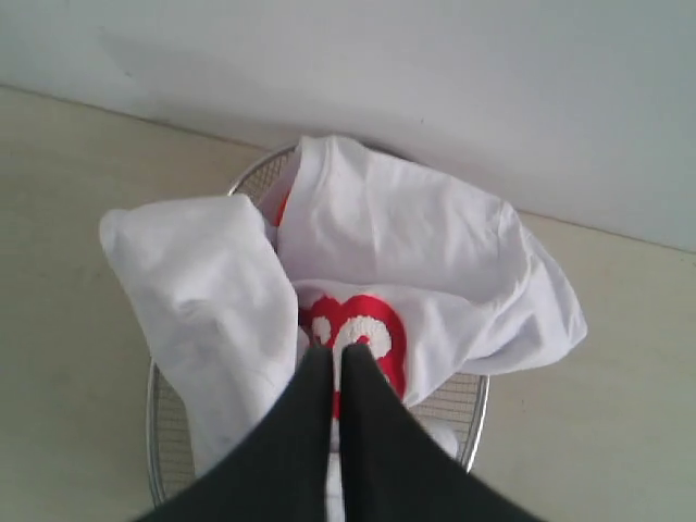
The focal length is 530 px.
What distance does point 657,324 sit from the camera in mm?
432

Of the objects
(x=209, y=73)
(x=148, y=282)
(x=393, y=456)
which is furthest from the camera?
(x=209, y=73)

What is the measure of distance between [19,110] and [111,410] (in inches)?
10.38

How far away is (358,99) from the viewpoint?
346 mm

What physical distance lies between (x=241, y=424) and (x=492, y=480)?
20.9 centimetres

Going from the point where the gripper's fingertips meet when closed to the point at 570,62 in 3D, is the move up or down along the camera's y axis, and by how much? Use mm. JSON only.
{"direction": "up", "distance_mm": 119}

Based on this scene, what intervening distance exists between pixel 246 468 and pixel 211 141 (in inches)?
16.39

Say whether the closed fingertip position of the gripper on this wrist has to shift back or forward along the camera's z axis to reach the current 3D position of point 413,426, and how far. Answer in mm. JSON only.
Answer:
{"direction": "back", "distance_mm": 37}

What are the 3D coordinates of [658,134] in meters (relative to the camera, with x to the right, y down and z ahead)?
(0.177, -0.059, 0.307)

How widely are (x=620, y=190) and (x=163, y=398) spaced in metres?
0.355

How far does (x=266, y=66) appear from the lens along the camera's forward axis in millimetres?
343

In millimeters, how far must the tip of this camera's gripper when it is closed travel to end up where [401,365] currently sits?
181

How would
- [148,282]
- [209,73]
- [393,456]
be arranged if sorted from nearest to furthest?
[393,456]
[148,282]
[209,73]

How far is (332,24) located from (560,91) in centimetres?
12.7

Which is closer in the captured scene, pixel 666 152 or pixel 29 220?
pixel 666 152

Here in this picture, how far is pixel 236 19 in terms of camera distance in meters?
0.307

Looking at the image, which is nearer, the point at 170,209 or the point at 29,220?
the point at 170,209

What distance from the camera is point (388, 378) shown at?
289 mm

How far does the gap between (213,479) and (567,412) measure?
39.6 cm

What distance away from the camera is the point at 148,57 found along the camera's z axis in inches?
14.60

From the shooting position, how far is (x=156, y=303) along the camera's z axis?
0.917ft

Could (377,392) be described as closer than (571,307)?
Yes

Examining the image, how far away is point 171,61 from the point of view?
1.214 ft

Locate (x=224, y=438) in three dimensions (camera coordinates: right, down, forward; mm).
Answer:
(-63, 103, 278)

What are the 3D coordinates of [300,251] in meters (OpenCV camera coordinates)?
(-0.030, 0.008, 0.347)

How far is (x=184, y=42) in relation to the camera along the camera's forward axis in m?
0.345

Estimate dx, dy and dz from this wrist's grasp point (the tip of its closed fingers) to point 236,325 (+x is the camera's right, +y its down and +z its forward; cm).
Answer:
(-5.7, 1.3, 15.9)
